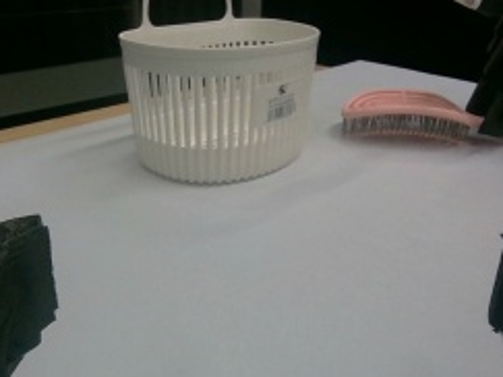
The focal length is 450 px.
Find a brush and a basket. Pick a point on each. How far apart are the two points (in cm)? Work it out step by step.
Brush: at (410, 114), depth ≈ 41.9 cm
Basket: at (220, 94), depth ≈ 30.6 cm
Gap across the image ≈ 17.6 cm
Depth gap = 41.9 - 30.6 = 11.3 cm
Straight-line distance = sqrt(gap across the image^2 + depth gap^2) = sqrt(17.6^2 + 11.3^2) = 20.9 cm
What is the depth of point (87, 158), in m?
0.39
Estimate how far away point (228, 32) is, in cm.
40.5
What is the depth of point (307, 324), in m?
0.22
